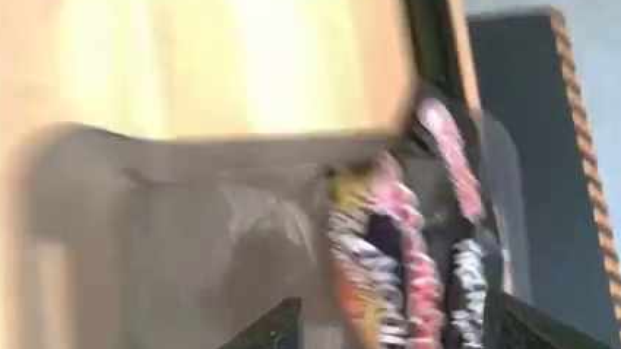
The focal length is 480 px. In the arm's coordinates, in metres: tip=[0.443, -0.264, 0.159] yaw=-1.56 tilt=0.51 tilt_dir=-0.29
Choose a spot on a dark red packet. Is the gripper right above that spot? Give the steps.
Dark red packet: at (406, 286)
Where the gripper would land: (311, 315)
Gap right in the picture ≈ 0.029 m
Gap up in the picture ≈ 0.013 m
Picture right, in the arm's axes = (cos(yaw), sin(yaw)) = (cos(-1.56), sin(-1.56)) = (0.011, -1.000)
Picture up, in the arm's axes = (-sin(yaw), cos(yaw)) = (1.000, 0.011)
Move = gap right × picture right + gap up × picture up = 0.029 × (0.011, -1.000) + 0.013 × (1.000, 0.011) = (0.013, -0.029) m
Goal = tip + move = (0.443, -0.264) + (0.013, -0.029) = (0.456, -0.293) m
Length of the move = √(0.013² + (-0.029)²) = 0.032 m
Lined up (within 0.02 m)? 0.032 ≥ 0.02, so no
